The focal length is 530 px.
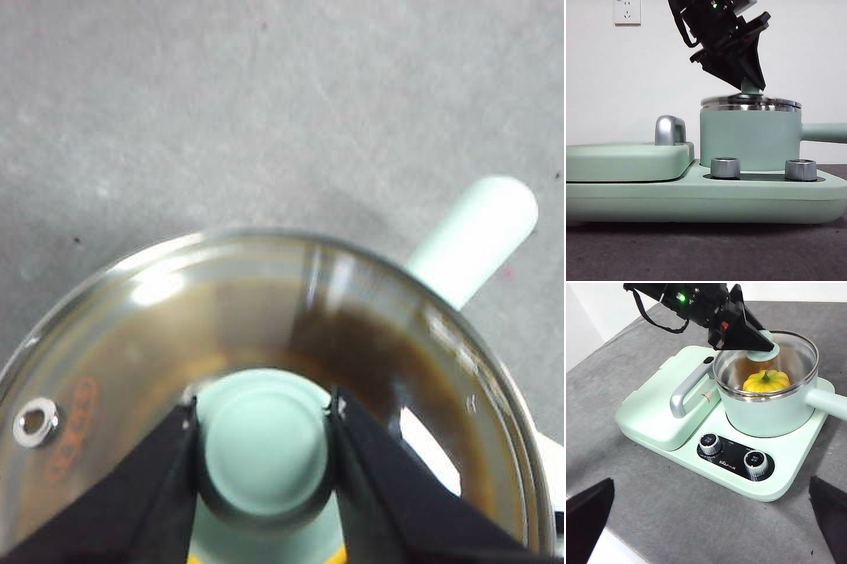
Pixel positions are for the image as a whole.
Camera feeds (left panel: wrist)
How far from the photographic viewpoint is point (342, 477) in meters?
0.105

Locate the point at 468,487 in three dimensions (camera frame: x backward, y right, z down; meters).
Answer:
(-0.161, 0.055, 0.061)

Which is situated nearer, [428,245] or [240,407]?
[240,407]

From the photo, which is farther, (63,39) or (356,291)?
(63,39)

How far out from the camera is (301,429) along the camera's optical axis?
4.32 inches

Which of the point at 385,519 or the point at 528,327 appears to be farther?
the point at 528,327

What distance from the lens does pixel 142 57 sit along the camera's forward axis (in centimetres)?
39.9

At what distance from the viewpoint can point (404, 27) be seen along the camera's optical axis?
1.407 feet

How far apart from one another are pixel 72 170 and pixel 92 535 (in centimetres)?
32.5

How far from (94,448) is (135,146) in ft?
0.847

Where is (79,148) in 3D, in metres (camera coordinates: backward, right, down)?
(-0.362, -0.138, -0.091)

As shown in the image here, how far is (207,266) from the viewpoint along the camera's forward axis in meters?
0.176

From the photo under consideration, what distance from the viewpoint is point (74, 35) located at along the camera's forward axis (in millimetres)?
403

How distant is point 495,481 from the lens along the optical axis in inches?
6.25

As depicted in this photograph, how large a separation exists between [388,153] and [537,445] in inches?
10.29

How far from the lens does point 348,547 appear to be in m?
0.105

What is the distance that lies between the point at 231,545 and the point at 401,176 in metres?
0.302
